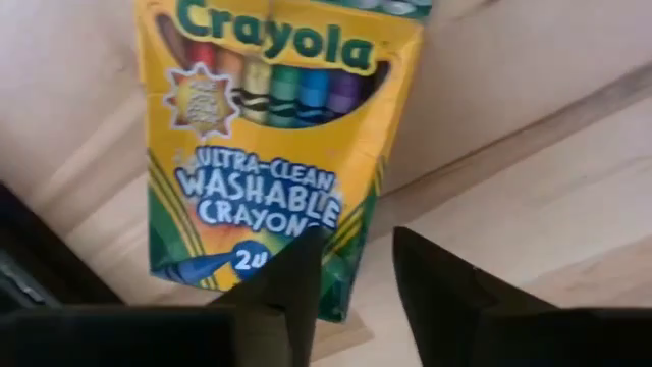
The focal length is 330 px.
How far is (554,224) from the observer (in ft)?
0.359

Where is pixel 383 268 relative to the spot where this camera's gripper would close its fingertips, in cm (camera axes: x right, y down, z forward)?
(1.1, 1.3, 1.8)

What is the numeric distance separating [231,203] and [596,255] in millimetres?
123

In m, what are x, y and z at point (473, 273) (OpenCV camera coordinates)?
(0.031, 0.019, 0.071)

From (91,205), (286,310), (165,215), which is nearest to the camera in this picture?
(286,310)

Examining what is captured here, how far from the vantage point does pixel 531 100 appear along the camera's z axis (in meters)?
0.097

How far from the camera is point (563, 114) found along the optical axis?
0.316ft

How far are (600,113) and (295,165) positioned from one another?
90 mm

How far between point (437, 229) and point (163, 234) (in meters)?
0.095

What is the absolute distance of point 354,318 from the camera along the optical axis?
0.461 ft

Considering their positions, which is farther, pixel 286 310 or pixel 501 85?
pixel 501 85

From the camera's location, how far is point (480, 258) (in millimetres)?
119

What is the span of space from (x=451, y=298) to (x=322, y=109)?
57 millimetres

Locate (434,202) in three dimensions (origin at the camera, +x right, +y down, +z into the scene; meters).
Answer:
(0.037, 0.006, 0.114)

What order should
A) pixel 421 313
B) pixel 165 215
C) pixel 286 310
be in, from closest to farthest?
pixel 286 310, pixel 421 313, pixel 165 215

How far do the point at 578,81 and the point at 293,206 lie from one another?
8.9 centimetres

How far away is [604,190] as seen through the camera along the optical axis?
103mm

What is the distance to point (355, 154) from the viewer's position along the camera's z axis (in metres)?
0.095

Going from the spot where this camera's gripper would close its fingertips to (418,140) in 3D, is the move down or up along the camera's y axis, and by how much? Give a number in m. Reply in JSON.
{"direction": "up", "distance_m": 0.034}

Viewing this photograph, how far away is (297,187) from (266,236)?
0.021m

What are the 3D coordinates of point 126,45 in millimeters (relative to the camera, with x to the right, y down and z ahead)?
(-69, -48, 112)

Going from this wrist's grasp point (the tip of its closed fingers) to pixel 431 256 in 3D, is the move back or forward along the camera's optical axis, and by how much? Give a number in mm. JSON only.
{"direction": "back", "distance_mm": 29}

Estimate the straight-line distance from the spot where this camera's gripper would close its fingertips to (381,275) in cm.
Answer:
2.8

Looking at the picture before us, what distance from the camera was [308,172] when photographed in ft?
0.316

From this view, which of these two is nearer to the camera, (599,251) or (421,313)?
(421,313)

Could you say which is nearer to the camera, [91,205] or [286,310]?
[286,310]

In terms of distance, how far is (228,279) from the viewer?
0.112m
